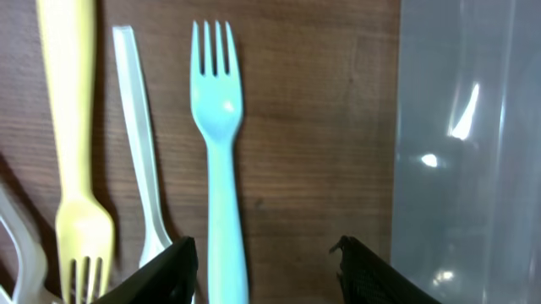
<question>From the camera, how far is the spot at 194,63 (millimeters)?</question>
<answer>138 millimeters</answer>
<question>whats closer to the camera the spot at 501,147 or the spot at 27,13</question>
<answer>the spot at 27,13</answer>
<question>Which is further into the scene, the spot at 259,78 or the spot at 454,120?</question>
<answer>the spot at 454,120</answer>
